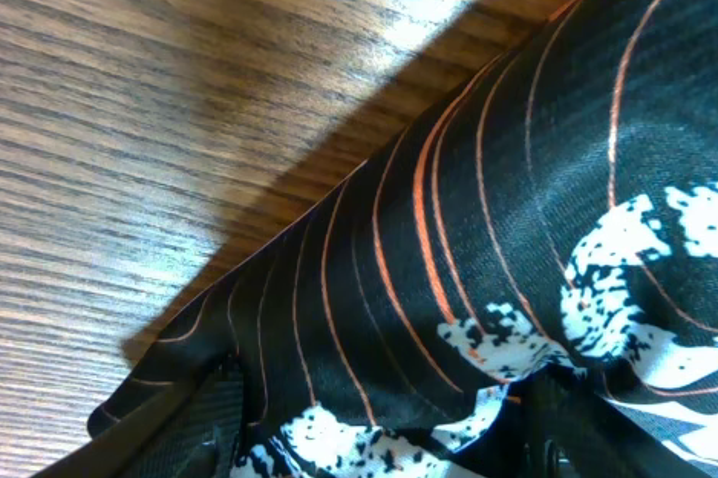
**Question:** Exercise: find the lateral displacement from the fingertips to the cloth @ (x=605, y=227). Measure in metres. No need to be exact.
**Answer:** 0.03 metres to the right

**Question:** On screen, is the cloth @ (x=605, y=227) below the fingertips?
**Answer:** No

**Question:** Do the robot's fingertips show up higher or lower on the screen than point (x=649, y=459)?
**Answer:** Higher

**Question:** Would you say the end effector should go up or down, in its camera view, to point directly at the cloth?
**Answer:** Up

